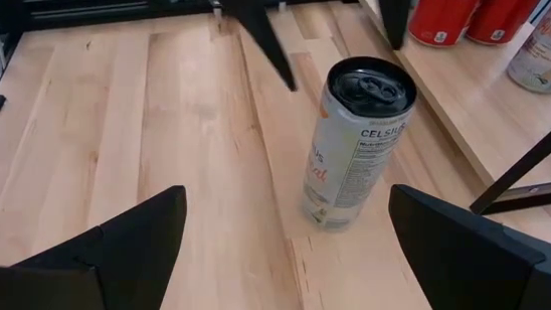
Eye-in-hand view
Operator: Based on the image, should the gripper go left or right to approach the shelf board at pixel column 497, row 117?
Robot: right
Operator: If the gripper moves 10 cm straight forward, do its fingertips undershoot the position level with the shelf board at pixel column 497, row 117? (yes/no)
Robot: yes
